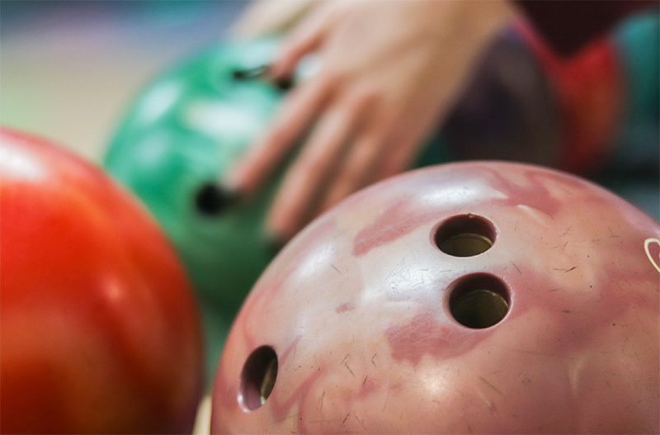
From where the picture was taken, the green bowling ball at (195,163) is about 71.7 centimeters away.
The real-world distance between the green bowling ball at (195,163) and the spot at (396,326) is approximately 28.3 centimeters.
Measured from the camera, the spot at (462,140) is 75.6 centimeters away.
The estimated depth of the spot at (396,326) from the camera is 46.7 centimeters.
